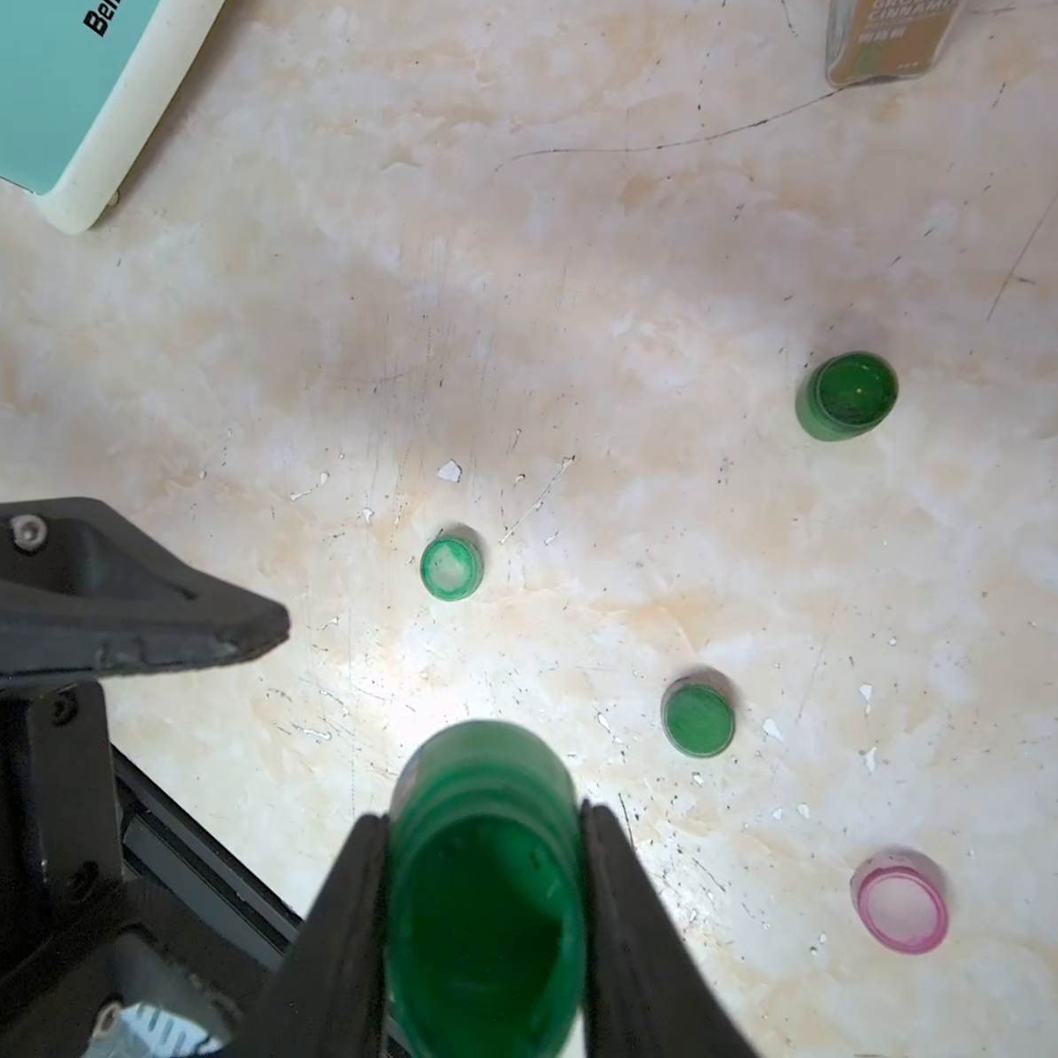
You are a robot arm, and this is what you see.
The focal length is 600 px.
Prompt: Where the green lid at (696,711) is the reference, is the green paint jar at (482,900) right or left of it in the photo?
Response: left

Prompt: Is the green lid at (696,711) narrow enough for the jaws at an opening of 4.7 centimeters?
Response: yep

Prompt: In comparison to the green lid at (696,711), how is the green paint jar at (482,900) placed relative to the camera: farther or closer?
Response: closer

